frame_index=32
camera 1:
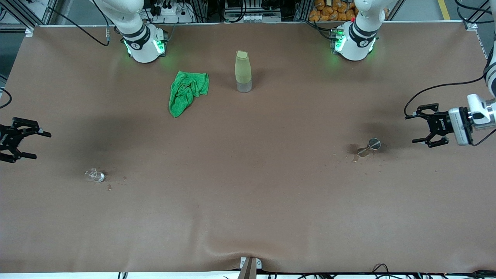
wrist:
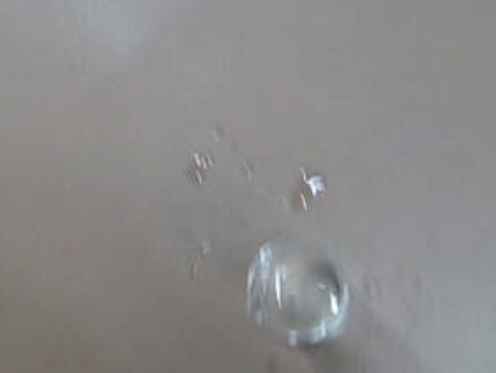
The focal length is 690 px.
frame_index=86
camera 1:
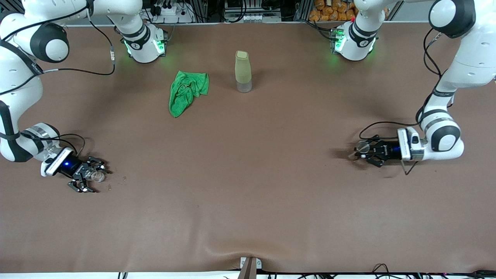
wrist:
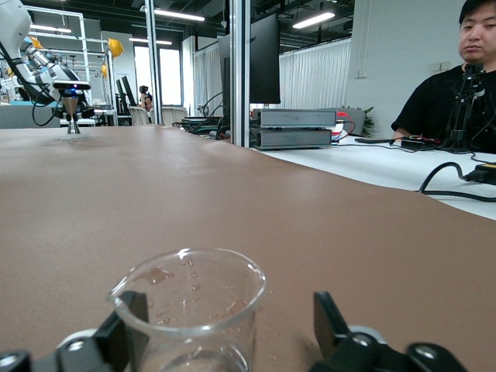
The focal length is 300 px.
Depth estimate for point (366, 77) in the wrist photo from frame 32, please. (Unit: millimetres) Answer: Point (366, 77) in the wrist photo from frame 32 sits about 435 millimeters away.
